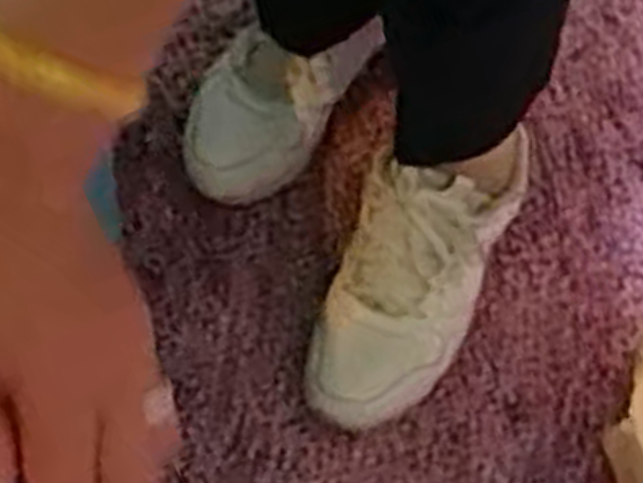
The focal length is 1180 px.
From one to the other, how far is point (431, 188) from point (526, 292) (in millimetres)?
116

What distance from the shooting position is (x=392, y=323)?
74.2 cm

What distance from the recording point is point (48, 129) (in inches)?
14.24

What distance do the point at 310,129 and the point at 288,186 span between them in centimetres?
4.3

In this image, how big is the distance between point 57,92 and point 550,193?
51.2 centimetres

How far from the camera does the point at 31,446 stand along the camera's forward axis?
0.366 meters

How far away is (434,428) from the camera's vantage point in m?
0.752

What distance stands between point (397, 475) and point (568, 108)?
299mm

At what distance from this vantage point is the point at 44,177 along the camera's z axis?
363mm

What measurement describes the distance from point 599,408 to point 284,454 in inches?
8.00

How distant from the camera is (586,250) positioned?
2.607 ft

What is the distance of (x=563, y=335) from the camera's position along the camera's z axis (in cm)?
76.9

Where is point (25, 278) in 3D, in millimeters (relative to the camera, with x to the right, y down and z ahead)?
(-88, 12, 365)

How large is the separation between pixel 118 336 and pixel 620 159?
20.75 inches

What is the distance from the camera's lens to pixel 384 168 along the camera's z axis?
2.433ft

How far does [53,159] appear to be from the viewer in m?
0.363

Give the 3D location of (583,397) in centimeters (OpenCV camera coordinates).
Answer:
(16.8, 10.0, 74.5)

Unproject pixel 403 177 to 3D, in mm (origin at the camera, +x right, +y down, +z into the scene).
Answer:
(51, -39, 729)
